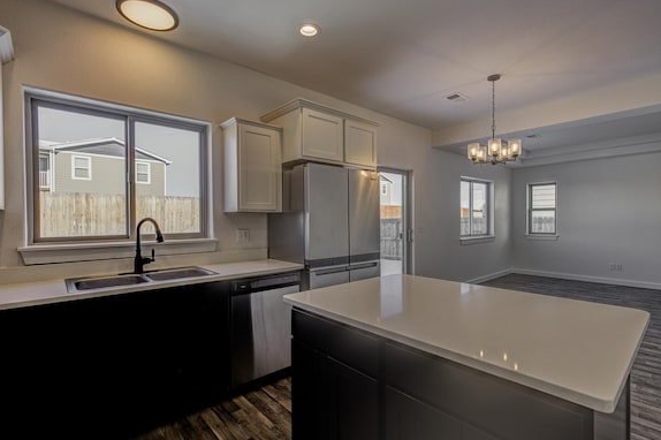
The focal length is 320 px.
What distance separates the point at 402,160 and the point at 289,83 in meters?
2.03

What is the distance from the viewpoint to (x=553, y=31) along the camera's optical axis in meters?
2.45

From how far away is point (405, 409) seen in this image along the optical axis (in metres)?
1.16

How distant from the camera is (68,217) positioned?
2346 millimetres

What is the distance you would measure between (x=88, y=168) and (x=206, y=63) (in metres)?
1.30

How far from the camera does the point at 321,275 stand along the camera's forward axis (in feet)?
9.45

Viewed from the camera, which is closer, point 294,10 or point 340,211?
point 294,10

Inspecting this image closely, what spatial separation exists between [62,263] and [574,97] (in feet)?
17.0

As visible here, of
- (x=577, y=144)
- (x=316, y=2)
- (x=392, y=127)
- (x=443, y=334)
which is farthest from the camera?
(x=577, y=144)

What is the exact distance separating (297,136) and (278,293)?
1.35 meters

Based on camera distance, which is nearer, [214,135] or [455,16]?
[455,16]

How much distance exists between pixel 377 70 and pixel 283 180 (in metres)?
1.40

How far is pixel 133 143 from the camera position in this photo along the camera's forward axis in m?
2.61

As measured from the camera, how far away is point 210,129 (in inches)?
115

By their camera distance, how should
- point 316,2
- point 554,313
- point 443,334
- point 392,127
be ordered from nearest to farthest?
1. point 443,334
2. point 554,313
3. point 316,2
4. point 392,127

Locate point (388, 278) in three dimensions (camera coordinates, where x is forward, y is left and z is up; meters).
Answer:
(2.18, -0.40, -0.40)

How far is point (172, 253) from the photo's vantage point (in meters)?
2.68

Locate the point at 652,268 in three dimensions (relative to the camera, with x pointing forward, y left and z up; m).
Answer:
(5.49, -5.65, -0.86)

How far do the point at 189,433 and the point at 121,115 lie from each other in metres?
2.32

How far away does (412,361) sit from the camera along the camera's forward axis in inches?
44.8

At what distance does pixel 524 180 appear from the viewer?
281 inches

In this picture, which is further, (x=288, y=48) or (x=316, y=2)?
(x=288, y=48)

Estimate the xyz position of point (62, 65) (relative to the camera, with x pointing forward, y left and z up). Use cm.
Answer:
(225, 180, 104)
